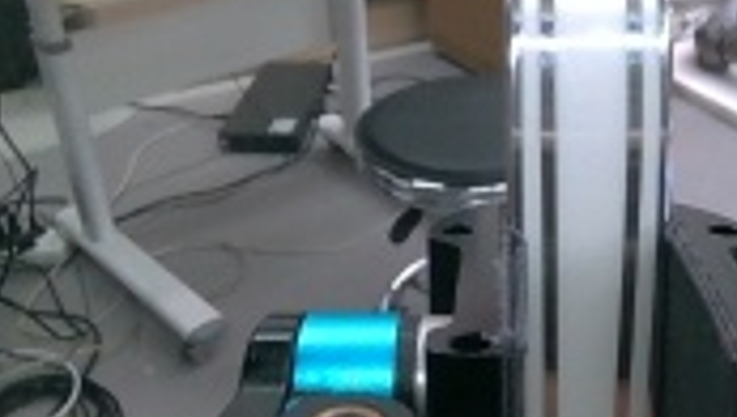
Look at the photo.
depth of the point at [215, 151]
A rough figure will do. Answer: 220 centimeters
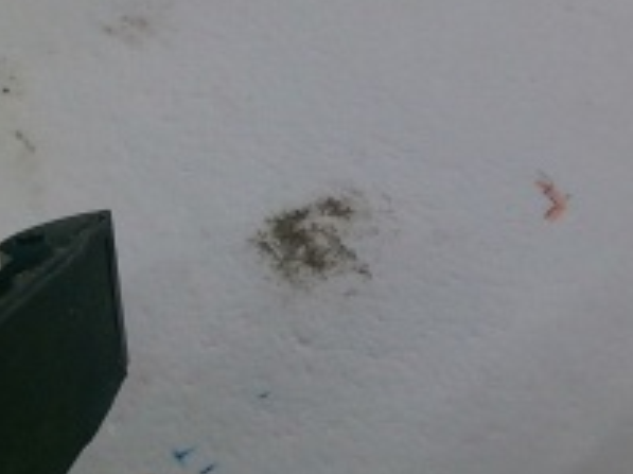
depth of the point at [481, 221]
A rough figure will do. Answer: 15 centimeters
